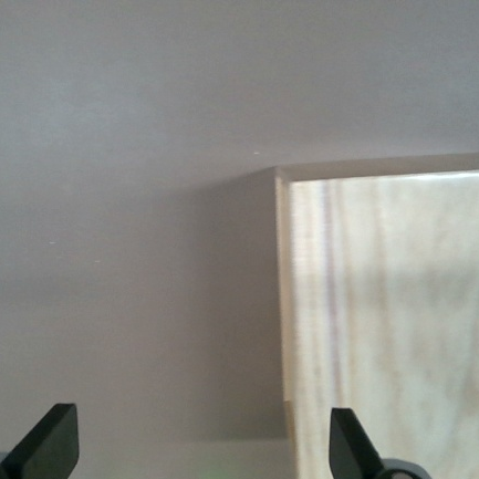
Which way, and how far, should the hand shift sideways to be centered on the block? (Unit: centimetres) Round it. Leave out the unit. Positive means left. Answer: -18
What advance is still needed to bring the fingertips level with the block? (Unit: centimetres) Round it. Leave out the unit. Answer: 20
